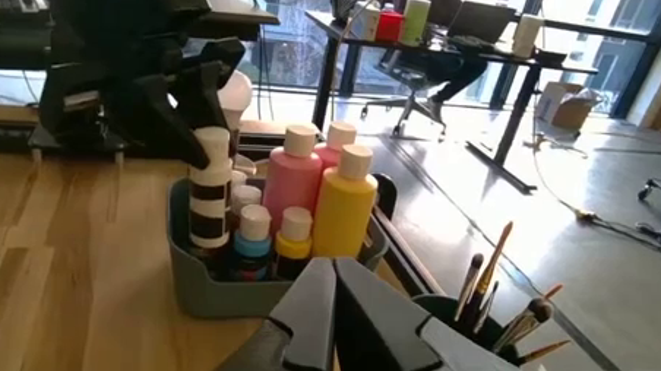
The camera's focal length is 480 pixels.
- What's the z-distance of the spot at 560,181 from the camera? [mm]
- Roughly 3388 millimetres.
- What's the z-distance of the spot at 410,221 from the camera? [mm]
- Roughly 2470 millimetres.
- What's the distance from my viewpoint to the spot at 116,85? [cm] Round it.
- Roughly 33 centimetres.
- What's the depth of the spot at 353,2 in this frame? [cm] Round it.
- Roughly 258 centimetres.
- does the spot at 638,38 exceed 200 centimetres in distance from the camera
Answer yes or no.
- Yes.
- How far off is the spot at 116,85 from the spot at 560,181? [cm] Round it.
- Roughly 352 centimetres.
